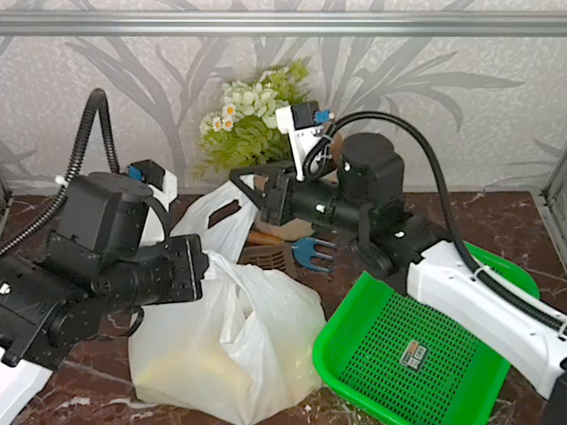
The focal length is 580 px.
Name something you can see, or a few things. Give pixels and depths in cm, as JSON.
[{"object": "small blue toy rake", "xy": [300, 250], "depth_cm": 111.3}]
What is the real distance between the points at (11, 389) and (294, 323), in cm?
48.7
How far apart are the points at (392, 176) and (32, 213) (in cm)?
84.3
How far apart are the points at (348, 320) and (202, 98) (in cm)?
49.7
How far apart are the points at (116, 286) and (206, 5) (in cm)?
62.9
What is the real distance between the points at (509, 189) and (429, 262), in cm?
79.3
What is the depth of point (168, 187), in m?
0.604
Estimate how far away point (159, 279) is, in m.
0.558
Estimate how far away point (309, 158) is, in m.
0.684
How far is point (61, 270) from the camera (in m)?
0.473
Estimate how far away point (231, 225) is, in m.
0.770
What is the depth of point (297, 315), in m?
0.834
